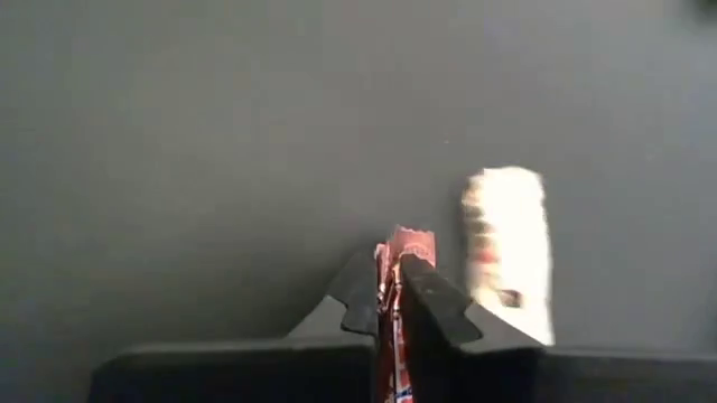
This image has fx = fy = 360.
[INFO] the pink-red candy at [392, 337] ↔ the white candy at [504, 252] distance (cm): 5.7
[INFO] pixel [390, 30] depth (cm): 14.4
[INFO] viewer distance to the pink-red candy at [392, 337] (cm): 9.3
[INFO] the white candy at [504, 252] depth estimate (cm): 12.7
